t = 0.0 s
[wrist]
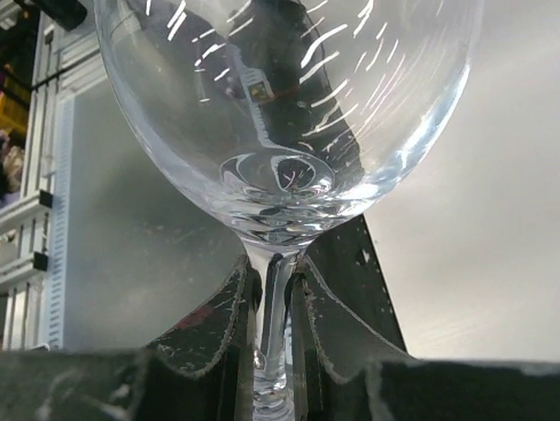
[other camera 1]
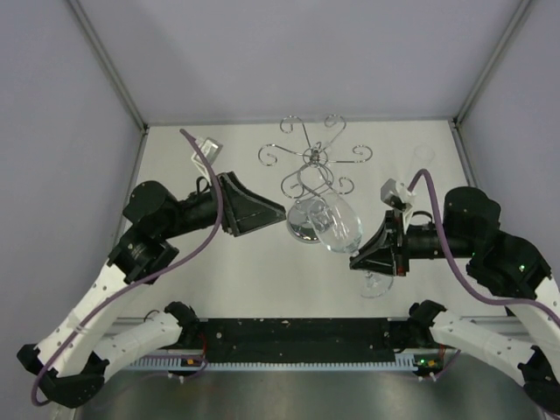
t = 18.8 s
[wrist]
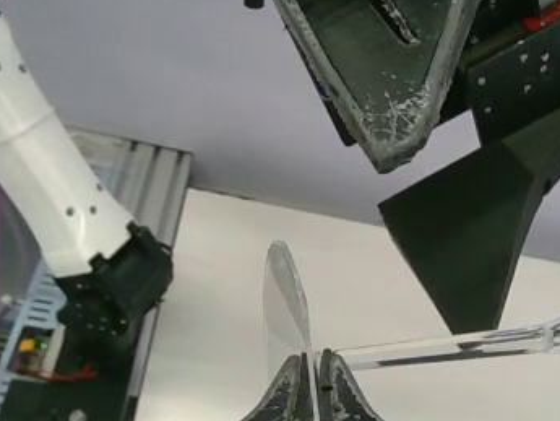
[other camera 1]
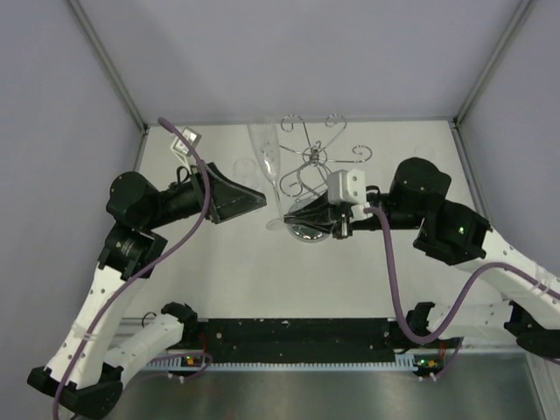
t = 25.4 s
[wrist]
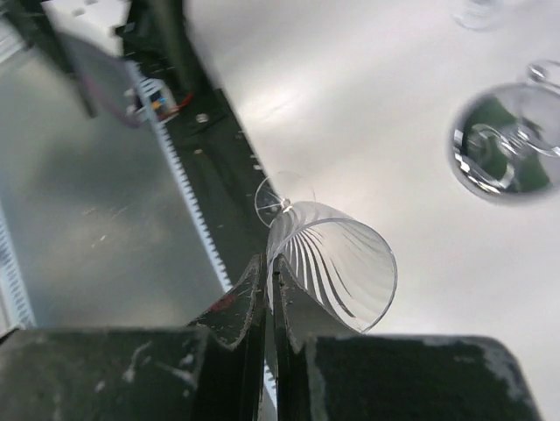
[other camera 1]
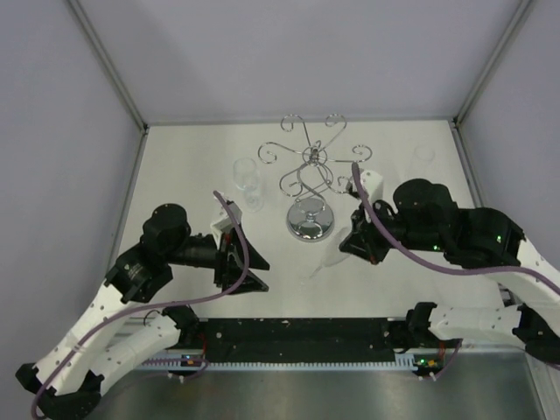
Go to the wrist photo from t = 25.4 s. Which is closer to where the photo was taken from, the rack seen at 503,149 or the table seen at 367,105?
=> The rack.
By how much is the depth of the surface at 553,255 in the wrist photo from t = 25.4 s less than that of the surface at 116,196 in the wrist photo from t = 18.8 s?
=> 0.376 metres.
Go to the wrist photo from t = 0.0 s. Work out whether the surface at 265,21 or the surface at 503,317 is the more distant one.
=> The surface at 503,317.
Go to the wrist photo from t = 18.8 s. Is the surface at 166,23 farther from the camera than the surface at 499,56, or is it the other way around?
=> The surface at 166,23.
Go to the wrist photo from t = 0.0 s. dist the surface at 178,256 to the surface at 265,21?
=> 0.561 metres.
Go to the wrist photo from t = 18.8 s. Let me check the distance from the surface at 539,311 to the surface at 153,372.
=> 0.499 metres.
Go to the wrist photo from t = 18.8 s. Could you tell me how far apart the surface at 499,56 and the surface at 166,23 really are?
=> 0.566 metres.
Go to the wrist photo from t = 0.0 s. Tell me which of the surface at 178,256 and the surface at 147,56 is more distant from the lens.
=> The surface at 178,256.
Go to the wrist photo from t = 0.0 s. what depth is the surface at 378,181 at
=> 0.113 metres.
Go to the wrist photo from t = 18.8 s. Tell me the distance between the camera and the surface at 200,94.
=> 0.801 metres.
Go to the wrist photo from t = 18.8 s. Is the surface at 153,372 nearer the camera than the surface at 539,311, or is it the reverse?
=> The surface at 153,372.
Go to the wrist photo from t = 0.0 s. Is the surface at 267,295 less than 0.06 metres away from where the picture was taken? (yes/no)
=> No.
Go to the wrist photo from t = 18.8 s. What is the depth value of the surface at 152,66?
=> 0.778 metres.
